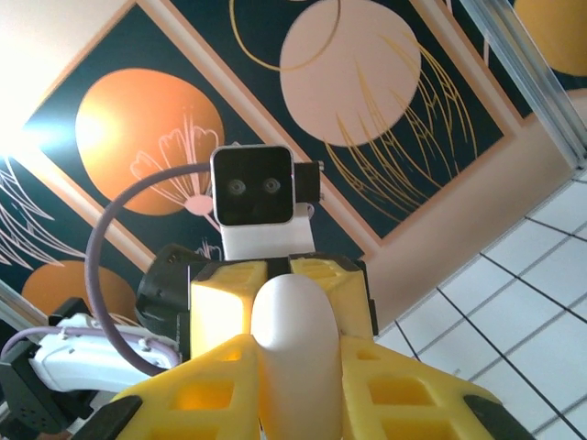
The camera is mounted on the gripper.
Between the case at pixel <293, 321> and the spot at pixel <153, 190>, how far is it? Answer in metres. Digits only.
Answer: 0.653
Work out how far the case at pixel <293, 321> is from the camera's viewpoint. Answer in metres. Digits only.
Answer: 0.084
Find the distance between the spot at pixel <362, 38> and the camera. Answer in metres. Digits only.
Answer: 0.635
